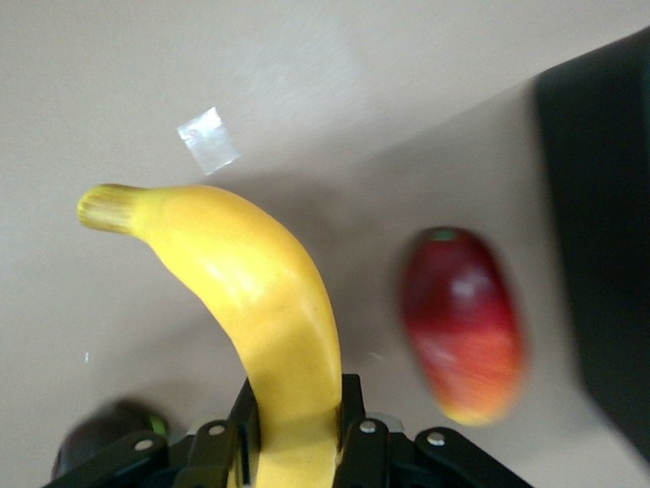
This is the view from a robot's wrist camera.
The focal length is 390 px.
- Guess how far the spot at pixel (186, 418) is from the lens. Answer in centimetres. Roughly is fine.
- 27 cm
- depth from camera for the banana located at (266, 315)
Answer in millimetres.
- 127 mm
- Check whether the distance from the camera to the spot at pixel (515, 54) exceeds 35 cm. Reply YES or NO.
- NO
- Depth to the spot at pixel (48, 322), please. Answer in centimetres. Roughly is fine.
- 25 cm
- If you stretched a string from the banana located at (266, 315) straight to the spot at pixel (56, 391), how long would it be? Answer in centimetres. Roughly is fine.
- 22 cm
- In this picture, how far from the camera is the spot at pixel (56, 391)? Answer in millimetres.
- 262 mm
